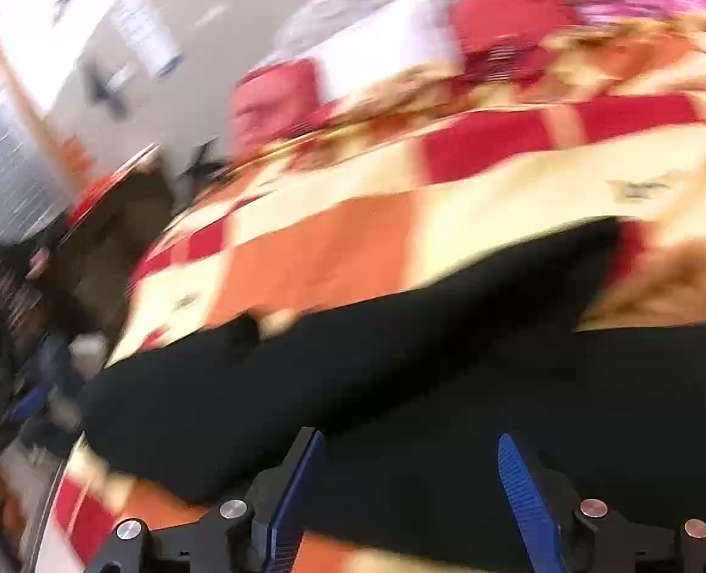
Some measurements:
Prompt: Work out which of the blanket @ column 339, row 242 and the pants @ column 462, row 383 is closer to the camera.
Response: the pants

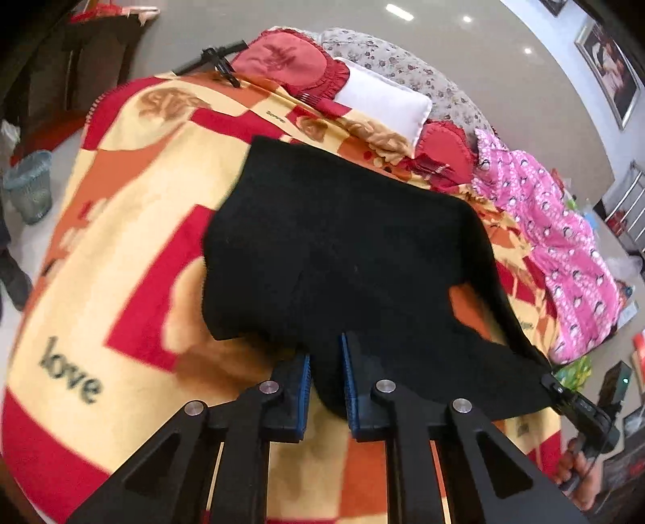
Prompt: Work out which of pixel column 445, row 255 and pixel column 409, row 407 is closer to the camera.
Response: pixel column 409, row 407

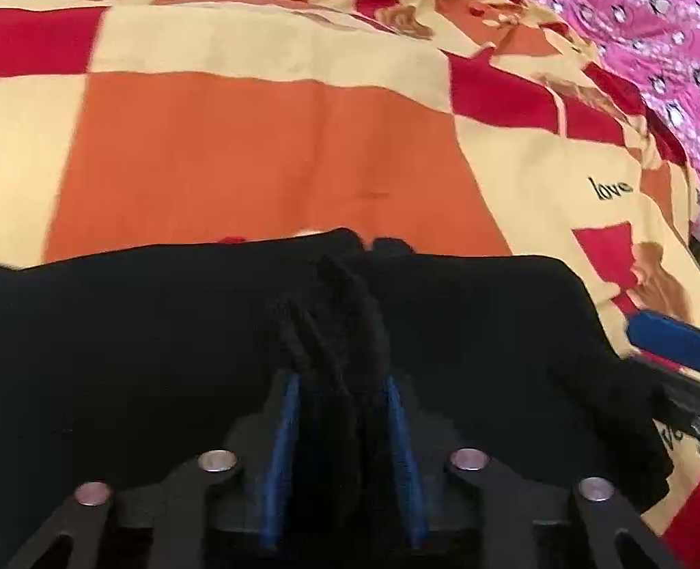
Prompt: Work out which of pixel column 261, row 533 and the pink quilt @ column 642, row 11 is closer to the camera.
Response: pixel column 261, row 533

